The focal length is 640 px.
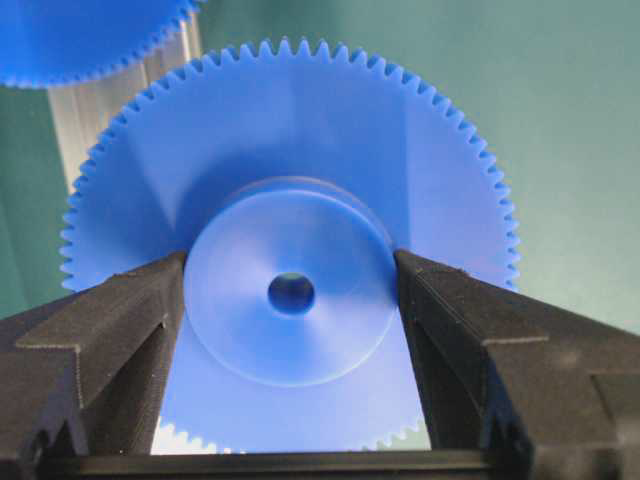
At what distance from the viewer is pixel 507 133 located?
0.287 metres

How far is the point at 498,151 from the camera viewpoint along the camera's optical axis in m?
0.290

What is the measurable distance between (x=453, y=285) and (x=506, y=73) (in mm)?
182

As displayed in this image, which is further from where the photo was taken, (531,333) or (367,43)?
(367,43)

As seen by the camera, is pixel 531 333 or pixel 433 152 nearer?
pixel 531 333

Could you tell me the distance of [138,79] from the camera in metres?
0.257

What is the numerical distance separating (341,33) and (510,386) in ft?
0.710

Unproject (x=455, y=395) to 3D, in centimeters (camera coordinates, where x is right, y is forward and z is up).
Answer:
(3.0, 12.9, -3.3)

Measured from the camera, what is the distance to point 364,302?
16.1 cm

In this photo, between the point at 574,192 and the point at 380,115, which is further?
the point at 574,192

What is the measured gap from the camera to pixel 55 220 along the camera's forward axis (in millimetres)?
301

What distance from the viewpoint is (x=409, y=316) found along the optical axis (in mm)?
146

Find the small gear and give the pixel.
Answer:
(290, 180)

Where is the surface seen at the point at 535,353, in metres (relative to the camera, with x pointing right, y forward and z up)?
(0.033, 0.093, -0.017)

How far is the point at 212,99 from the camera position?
0.160m

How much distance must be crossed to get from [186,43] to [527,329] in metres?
0.196

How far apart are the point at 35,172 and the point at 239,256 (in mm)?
179

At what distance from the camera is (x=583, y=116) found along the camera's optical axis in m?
0.284
